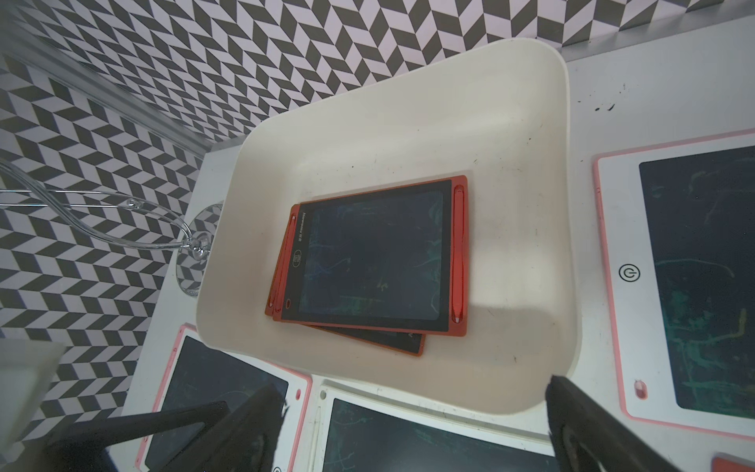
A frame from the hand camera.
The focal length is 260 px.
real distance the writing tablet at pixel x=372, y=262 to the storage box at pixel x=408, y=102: 16.4 cm
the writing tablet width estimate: 14.7 cm
